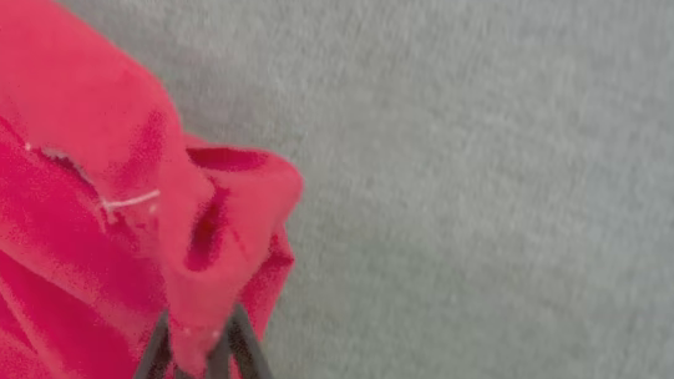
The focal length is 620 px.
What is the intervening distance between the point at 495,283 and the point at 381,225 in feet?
0.118

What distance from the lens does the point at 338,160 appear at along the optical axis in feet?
0.614

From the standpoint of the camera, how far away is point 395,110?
19.5 centimetres

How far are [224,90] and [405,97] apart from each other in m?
0.055

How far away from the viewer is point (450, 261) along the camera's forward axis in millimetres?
188

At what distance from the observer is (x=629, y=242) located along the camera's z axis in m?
0.203

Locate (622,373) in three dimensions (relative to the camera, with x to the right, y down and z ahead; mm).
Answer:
(79, 52, 194)

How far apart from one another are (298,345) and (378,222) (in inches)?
1.67

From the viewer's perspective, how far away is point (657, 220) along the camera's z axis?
20.7 cm

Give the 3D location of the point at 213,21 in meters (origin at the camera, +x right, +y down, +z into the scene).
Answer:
(-0.038, -0.052, 0.188)

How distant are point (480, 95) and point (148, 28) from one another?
103 mm

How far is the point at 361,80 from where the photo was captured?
195 millimetres

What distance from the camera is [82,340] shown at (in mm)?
145

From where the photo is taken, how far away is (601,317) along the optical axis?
196mm

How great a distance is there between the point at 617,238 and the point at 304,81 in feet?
0.336

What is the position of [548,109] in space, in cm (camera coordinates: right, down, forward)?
(6.2, -2.4, 20.7)

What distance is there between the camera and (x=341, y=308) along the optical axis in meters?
0.178

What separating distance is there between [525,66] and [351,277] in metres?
0.086
